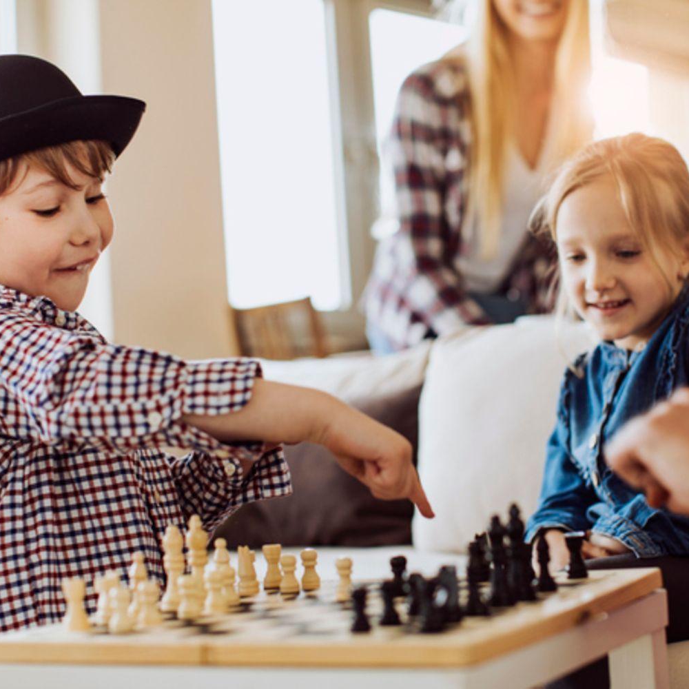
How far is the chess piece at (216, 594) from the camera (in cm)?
104.0
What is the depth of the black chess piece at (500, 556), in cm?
101.2
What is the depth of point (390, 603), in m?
0.897
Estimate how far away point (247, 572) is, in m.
1.158
